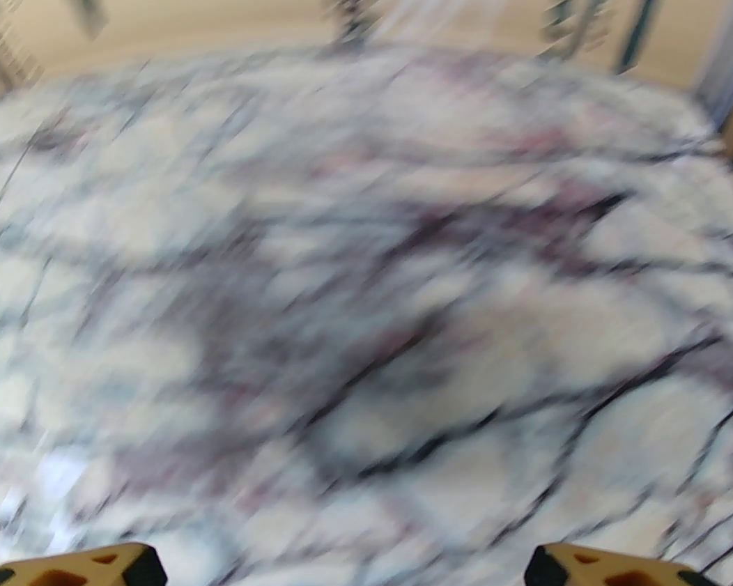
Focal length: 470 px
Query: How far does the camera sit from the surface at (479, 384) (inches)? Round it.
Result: About 9 inches.
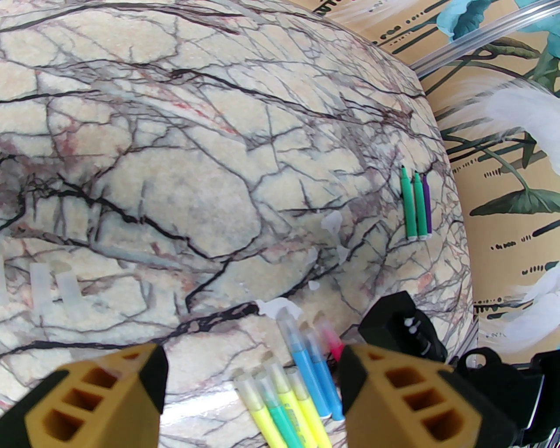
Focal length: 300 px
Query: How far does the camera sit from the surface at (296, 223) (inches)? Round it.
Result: About 11 inches.
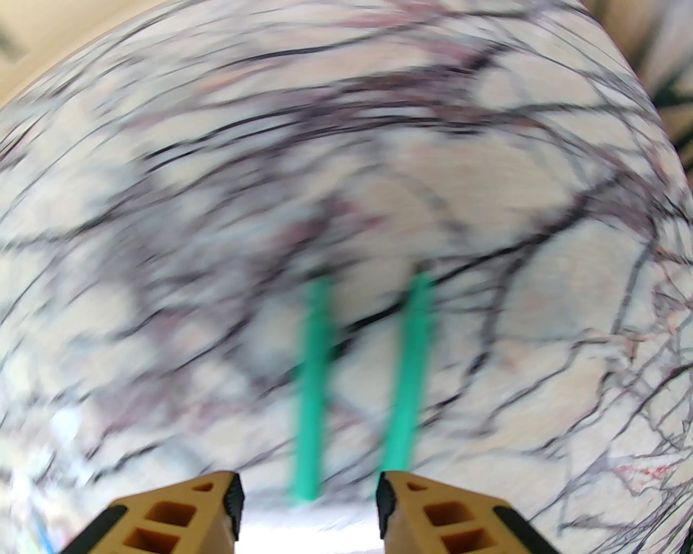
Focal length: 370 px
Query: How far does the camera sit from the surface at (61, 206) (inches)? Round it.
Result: About 9 inches.
